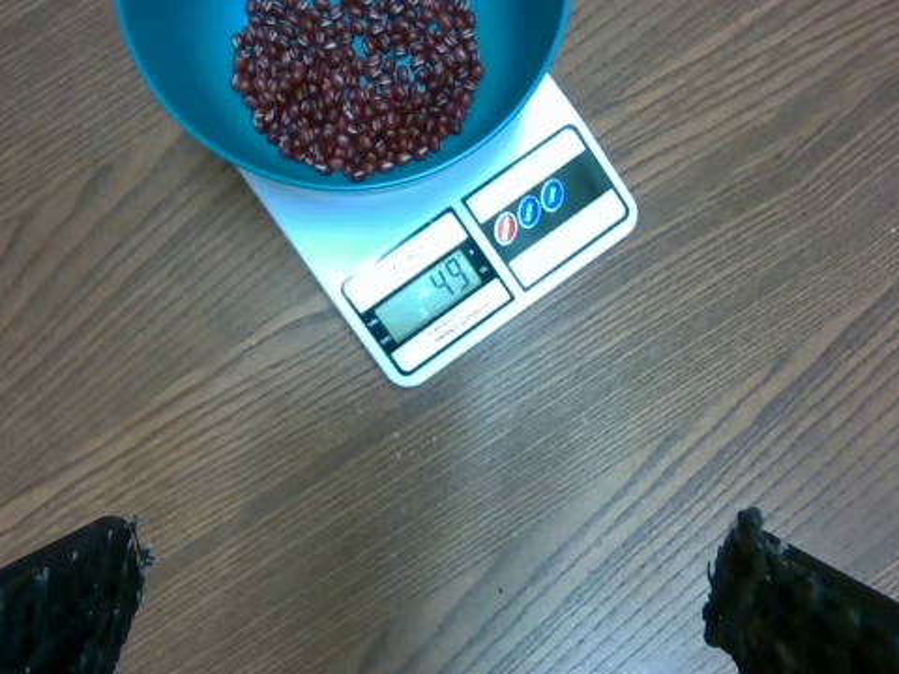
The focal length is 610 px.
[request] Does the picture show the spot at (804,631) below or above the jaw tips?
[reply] In the picture, the spot at (804,631) is below the jaw tips.
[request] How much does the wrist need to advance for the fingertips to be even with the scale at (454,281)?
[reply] Estimated 0.213 m.
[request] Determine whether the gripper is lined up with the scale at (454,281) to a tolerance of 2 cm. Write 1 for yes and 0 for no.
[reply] 0
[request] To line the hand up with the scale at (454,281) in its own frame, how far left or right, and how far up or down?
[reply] It's 0.009 m to the right and 0.036 m down in the gripper's frame.
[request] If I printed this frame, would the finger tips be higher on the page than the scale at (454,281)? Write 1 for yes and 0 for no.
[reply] 0.
